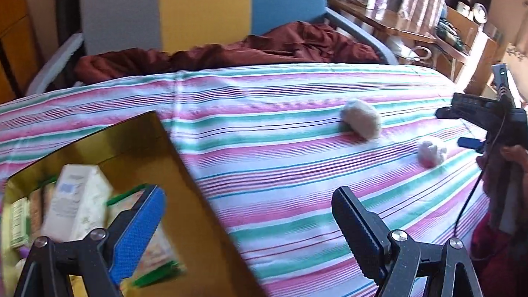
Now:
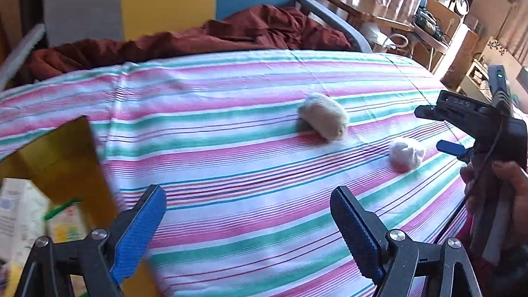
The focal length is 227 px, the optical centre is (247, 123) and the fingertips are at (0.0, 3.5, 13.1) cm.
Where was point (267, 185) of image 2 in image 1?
[318, 174]
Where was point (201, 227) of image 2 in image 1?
[265, 209]
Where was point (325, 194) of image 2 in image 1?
[365, 183]
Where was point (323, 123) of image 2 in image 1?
[362, 124]
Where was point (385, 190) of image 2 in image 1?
[415, 181]
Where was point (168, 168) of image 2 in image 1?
[232, 160]
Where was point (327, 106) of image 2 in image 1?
[364, 109]
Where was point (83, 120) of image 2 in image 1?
[152, 116]
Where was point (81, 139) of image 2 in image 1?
[149, 133]
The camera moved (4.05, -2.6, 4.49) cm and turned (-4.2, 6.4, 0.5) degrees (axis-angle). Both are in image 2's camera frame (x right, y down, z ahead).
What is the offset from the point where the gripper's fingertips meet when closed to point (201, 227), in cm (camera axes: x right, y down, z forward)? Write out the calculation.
In image 1: (265, 209)
Lens distortion: too large to triangulate
Depth by eye ≈ 20.9 cm
Right of the camera ≈ -4.7 cm
Down from the camera ≈ 10.6 cm
From the fingertips = (right, down, depth) - fingertips = (-4.7, 10.6, 20.9) - (0.0, 3.5, 13.1) = (-4.7, 7.1, 7.8) cm
Between the fingers? no
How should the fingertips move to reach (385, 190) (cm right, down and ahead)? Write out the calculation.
In image 1: (415, 181)
Lens distortion: too large to triangulate
Depth by eye ≈ 26.8 cm
Right of the camera ≈ 19.5 cm
Down from the camera ≈ 9.4 cm
From the fingertips = (right, down, depth) - fingertips = (19.5, 9.4, 26.8) - (0.0, 3.5, 13.1) = (19.5, 5.9, 13.7) cm
Between the fingers? no
